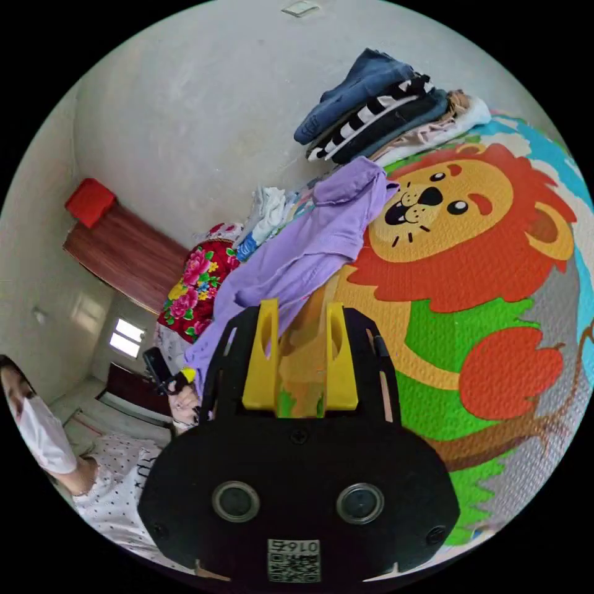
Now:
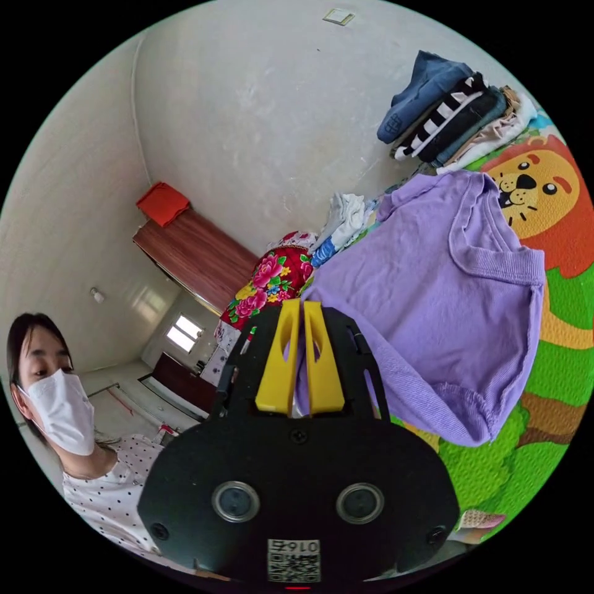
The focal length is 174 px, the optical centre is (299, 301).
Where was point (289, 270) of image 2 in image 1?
[216, 265]
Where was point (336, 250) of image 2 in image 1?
[257, 245]
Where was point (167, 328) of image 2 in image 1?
[109, 335]
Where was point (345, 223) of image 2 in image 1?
[264, 220]
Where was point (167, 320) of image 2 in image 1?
[108, 326]
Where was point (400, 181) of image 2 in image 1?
[322, 175]
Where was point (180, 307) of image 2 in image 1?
[117, 310]
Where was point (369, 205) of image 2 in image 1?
[291, 197]
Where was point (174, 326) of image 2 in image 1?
[114, 332]
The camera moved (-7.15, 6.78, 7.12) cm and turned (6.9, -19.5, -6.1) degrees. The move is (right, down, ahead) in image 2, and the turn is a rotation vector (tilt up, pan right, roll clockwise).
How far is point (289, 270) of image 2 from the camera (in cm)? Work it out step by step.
Match in image 1: (216, 265)
Lens distortion: too large to triangulate
Depth ≈ 115.6 cm
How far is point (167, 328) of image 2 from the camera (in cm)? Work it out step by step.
Match in image 1: (109, 335)
Lens distortion: too large to triangulate
Depth ≈ 424.5 cm
